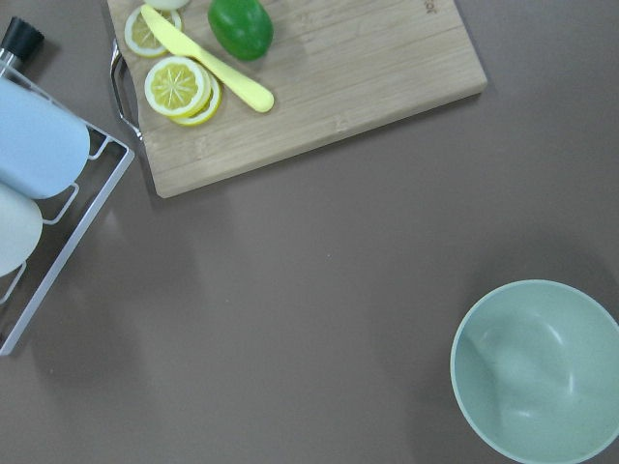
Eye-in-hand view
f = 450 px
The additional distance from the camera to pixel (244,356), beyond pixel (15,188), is 6.5 centimeters.
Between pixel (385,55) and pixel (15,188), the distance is 34.0 centimeters.
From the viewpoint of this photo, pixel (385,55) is 43.3 centimeters away.
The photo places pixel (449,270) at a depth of 41.1 centimeters.
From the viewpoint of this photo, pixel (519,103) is 43.2 centimeters away.
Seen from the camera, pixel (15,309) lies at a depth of 42.7 centimeters.
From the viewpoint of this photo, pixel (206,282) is 42.2 centimeters away.
